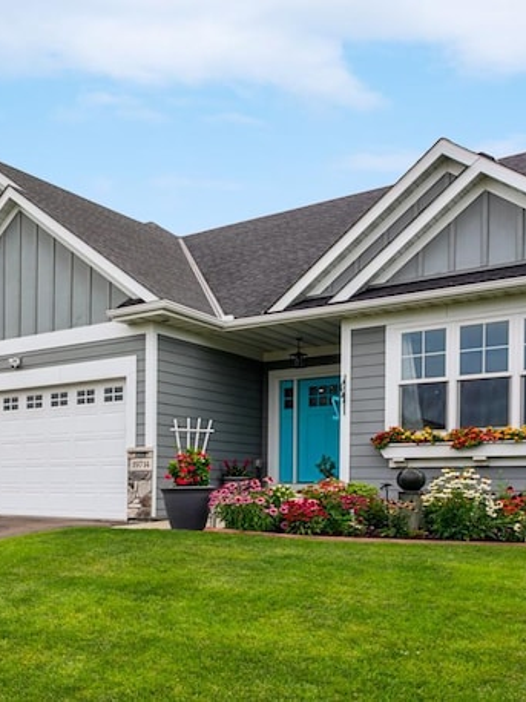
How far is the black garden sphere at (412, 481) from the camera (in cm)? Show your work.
Edges: (395, 480), (426, 480)
Real size ≈ 37.2 cm
Apparent size = 426 − 395 = 31 px
Focal length ≈ 790 px
Distance from the camera = focal length × real size / apparent size = 790 × 37.2 / 31 = 948.0 cm
